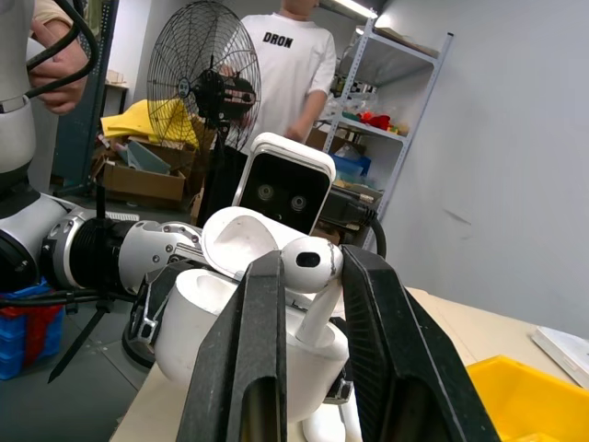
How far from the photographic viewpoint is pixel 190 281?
11.9 centimetres

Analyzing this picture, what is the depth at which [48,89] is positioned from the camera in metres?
0.252

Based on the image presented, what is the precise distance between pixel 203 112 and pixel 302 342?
3.229 feet

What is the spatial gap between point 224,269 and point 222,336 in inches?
2.56

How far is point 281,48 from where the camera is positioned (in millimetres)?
1229

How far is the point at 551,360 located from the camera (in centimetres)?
66.3

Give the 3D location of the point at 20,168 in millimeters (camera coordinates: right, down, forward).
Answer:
(-176, -34, 234)

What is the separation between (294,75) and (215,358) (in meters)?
1.302

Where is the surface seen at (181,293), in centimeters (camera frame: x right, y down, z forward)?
(-3.4, 2.3, 11.3)

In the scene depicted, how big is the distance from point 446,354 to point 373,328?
1.3 centimetres

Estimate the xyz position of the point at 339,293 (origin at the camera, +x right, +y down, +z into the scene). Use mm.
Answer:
(14, 21, 102)

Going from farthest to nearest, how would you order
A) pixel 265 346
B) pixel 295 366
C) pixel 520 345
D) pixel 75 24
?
pixel 520 345 → pixel 75 24 → pixel 295 366 → pixel 265 346

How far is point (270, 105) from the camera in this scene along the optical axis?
4.205 feet

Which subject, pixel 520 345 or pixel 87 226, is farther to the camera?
pixel 520 345

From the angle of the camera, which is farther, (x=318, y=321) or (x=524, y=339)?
(x=524, y=339)

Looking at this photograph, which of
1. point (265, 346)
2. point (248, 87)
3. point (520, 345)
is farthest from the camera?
point (248, 87)

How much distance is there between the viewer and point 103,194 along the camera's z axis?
0.277 meters

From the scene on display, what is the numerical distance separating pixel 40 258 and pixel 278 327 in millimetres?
264

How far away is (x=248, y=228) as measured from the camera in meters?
0.150

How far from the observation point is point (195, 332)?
0.112m

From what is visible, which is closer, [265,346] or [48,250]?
[265,346]

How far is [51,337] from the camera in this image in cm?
98.6

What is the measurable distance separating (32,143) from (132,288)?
11.9 centimetres
